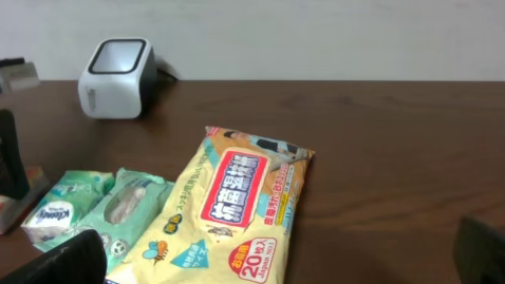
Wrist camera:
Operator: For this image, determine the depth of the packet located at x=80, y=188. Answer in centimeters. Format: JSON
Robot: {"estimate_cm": 31.7}
